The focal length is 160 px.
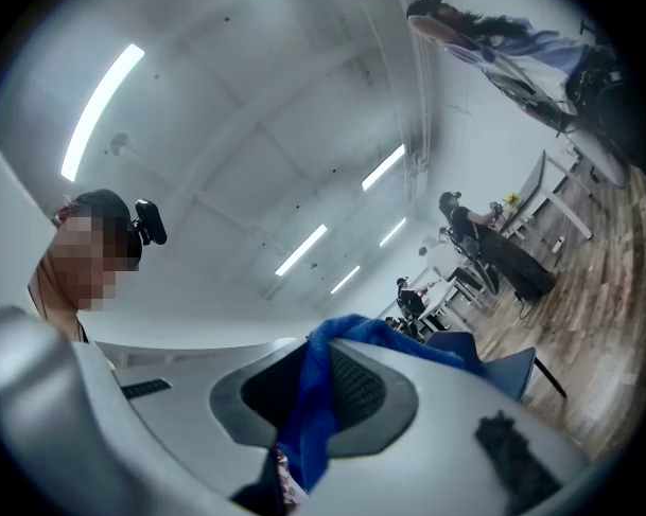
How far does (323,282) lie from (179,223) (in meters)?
4.318

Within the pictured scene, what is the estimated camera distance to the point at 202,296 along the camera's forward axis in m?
2.436

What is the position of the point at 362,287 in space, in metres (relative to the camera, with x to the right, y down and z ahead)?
(1.527, 1.156, 6.041)

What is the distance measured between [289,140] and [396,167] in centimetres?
289.5

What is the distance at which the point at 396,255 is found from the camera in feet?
19.286

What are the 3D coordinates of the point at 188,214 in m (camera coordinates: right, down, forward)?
(-2.192, -0.714, 2.084)

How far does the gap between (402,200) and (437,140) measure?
92.08 inches

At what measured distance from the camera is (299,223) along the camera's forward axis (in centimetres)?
345.5

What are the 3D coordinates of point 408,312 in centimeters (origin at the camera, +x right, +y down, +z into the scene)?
(169.8, 106.6, 284.5)

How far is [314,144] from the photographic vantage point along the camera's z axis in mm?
2545

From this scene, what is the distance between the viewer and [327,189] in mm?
3283

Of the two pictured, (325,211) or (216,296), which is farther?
(325,211)

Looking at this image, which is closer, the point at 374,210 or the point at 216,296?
the point at 216,296

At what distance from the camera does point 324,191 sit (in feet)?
10.758

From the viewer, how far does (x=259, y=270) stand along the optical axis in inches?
141.79

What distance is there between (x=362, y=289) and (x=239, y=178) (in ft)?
17.637

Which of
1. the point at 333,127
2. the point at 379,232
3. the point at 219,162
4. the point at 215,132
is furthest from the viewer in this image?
the point at 379,232

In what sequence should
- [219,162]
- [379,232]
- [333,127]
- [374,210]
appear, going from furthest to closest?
1. [379,232]
2. [374,210]
3. [333,127]
4. [219,162]

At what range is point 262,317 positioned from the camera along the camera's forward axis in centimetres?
342.0

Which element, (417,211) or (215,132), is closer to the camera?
(215,132)

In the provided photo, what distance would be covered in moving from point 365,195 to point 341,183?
839 mm

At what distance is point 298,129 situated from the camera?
2.240 meters

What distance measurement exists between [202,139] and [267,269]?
114.92 inches
